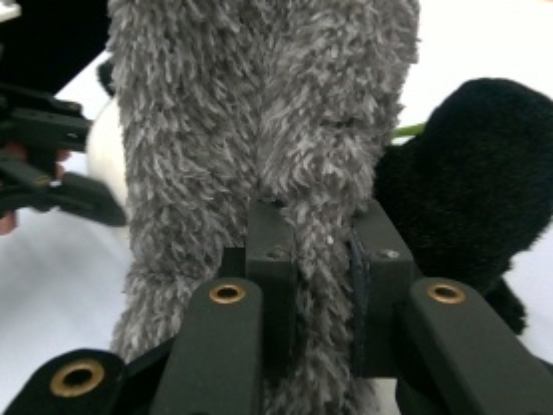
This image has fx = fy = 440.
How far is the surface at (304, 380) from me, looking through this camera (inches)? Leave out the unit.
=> 3.2
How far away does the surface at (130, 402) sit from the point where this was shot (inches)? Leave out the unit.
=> 2.4
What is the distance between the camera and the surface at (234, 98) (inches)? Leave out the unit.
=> 3.7
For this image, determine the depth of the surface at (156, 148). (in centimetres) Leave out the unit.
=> 9.5
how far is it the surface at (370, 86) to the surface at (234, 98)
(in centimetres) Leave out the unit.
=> 2.9
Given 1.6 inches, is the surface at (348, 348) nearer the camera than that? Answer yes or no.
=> no
